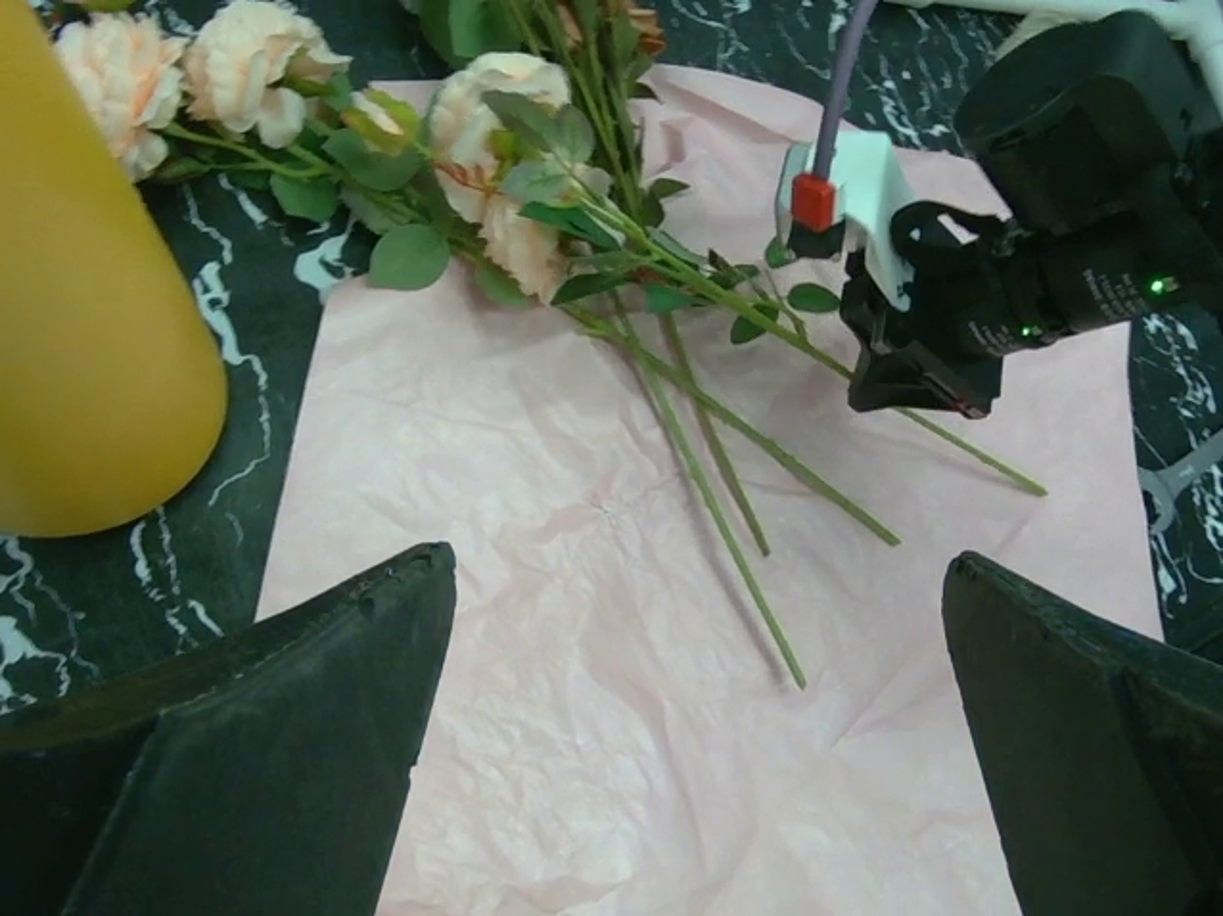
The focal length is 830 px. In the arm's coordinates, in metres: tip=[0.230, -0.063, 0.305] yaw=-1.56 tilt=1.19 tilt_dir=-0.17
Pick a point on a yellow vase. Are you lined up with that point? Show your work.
Yellow vase: at (64, 355)
Going straight down, the gripper lands at: (459, 647)
Error right in the image ≈ -0.135 m
Error up in the image ≈ 0.067 m
Image right, in the arm's axes = (cos(yaw), sin(yaw)) = (cos(-1.56), sin(-1.56)) = (0.011, -1.000)
Image up, in the arm's axes = (-sin(yaw), cos(yaw)) = (1.000, 0.011)
Move = error right × image right + error up × image up = -0.135 × (0.011, -1.000) + 0.067 × (1.000, 0.011) = (0.066, 0.136) m
Goal = tip + move = (0.230, -0.063) + (0.066, 0.136) = (0.296, 0.073) m
Distance to move = √(0.066² + 0.136²) = 0.151 m
Lined up (within 0.02 m)? 0.151 ≥ 0.02, so no
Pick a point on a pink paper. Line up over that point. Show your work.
Pink paper: at (641, 782)
Going straight down, the gripper lands at: (459, 647)
Error right in the image ≈ 0.090 m
Error up in the image ≈ -0.064 m
Image right, in the arm's axes = (cos(yaw), sin(yaw)) = (cos(-1.56), sin(-1.56)) = (0.011, -1.000)
Image up, in the arm's axes = (-sin(yaw), cos(yaw)) = (1.000, 0.011)
Move = error right × image right + error up × image up = 0.090 × (0.011, -1.000) + (-0.064) × (1.000, 0.011) = (-0.063, -0.091) m
Goal = tip + move = (0.230, -0.063) + (-0.063, -0.091) = (0.167, -0.154) m
Distance to move = √((-0.063)² + (-0.091)²) = 0.111 m
Already lined up (within 0.02 m)? 0.111 ≥ 0.02, so no
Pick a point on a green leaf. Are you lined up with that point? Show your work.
Green leaf: at (409, 253)
Going straight down, the gripper lands at: (459, 647)
Error right in the image ≈ -0.043 m
Error up in the image ≈ 0.189 m
Image right, in the arm's axes = (cos(yaw), sin(yaw)) = (cos(-1.56), sin(-1.56)) = (0.011, -1.000)
Image up, in the arm's axes = (-sin(yaw), cos(yaw)) = (1.000, 0.011)
Move = error right × image right + error up × image up = -0.043 × (0.011, -1.000) + 0.189 × (1.000, 0.011) = (0.189, 0.045) m
Goal = tip + move = (0.230, -0.063) + (0.189, 0.045) = (0.419, -0.018) m
Distance to move = √(0.189² + 0.045²) = 0.194 m
Lined up (within 0.02 m)? 0.194 ≥ 0.02, so no
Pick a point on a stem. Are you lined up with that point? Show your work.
Stem: at (669, 322)
Going straight down, the gripper lands at: (459, 647)
Error right in the image ≈ 0.102 m
Error up in the image ≈ 0.185 m
Image right, in the arm's axes = (cos(yaw), sin(yaw)) = (cos(-1.56), sin(-1.56)) = (0.011, -1.000)
Image up, in the arm's axes = (-sin(yaw), cos(yaw)) = (1.000, 0.011)
Move = error right × image right + error up × image up = 0.102 × (0.011, -1.000) + 0.185 × (1.000, 0.011) = (0.186, -0.100) m
Goal = tip + move = (0.230, -0.063) + (0.186, -0.100) = (0.416, -0.163) m
Distance to move = √(0.186² + (-0.100)²) = 0.211 m
Lined up (within 0.02 m)? 0.211 ≥ 0.02, so no
